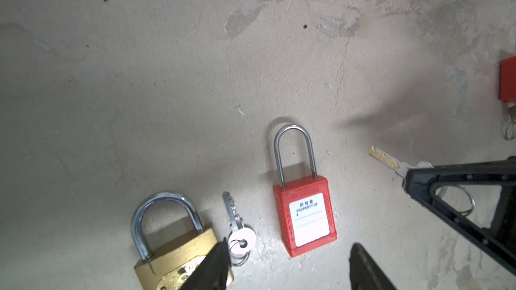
### Of the right or left border of the picture, which does the shackle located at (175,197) sit away from?
right

### To find the shackle in a copy of this photo rotated 180 degrees, should you look on the left or right?
right

### If the small key located at (243,238) is struck on the side facing away from the brass padlock located at (165,267), which way does it get knocked from the camera's view, left or right?
left

### If the red padlock located at (302,197) is nudged a bit to the left in the camera view, does the horizontal gap between it and the brass padlock located at (165,267) shrink?
yes

